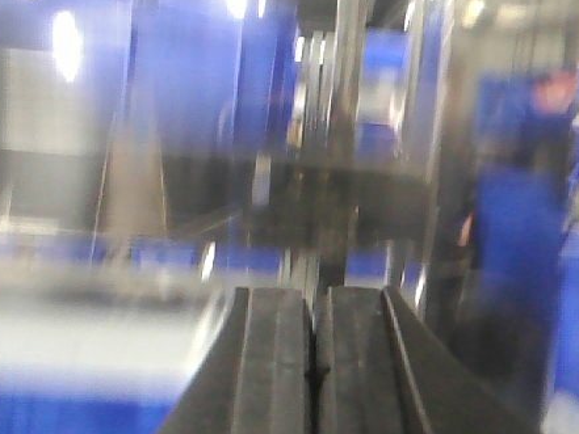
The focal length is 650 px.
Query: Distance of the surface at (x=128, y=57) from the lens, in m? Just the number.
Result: 0.714
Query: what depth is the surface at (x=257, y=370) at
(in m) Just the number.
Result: 0.088
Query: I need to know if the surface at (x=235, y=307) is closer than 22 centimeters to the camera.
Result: Yes
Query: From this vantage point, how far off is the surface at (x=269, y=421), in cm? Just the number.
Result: 7.8
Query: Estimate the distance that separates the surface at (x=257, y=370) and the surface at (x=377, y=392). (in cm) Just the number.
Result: 1.6
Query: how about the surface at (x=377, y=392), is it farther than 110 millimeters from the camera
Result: No
